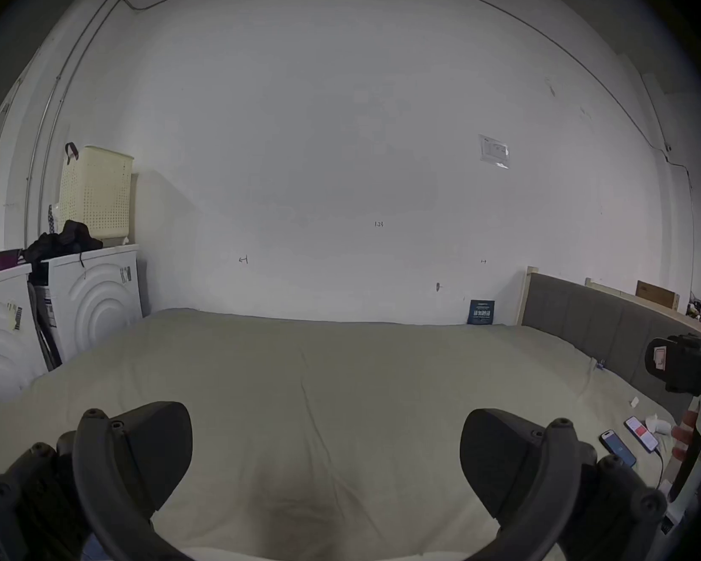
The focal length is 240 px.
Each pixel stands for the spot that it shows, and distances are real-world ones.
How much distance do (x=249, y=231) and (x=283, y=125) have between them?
556 mm

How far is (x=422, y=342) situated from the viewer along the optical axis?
0.932 metres

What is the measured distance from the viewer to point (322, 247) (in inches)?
44.31

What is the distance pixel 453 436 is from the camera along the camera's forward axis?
1.358ft

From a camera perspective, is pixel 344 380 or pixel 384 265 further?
pixel 384 265

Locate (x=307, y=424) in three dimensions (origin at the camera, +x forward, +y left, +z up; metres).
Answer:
(0.436, 0.085, -0.300)

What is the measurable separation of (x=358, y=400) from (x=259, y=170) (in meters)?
1.059

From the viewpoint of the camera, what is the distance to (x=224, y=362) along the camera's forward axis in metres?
0.629

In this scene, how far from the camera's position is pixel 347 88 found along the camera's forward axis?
986 millimetres

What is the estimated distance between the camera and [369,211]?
111.7 centimetres

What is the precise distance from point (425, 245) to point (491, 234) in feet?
1.384

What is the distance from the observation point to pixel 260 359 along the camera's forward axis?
2.250ft

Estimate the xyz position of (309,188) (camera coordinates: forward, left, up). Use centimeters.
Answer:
(107.0, 18.5, 43.2)

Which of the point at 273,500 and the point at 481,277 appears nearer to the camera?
the point at 273,500

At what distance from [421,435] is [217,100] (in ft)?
5.303

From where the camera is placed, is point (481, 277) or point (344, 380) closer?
point (344, 380)

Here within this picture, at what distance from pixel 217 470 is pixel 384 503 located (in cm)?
28.0

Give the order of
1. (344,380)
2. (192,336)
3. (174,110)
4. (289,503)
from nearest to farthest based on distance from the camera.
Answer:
(289,503), (344,380), (192,336), (174,110)

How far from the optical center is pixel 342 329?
104.0 cm

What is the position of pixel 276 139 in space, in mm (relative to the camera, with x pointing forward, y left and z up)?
(1006, 342, 692)

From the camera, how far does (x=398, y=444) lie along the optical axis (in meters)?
0.397

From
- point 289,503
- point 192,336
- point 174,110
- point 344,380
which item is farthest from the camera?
point 174,110

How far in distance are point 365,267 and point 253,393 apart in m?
0.791
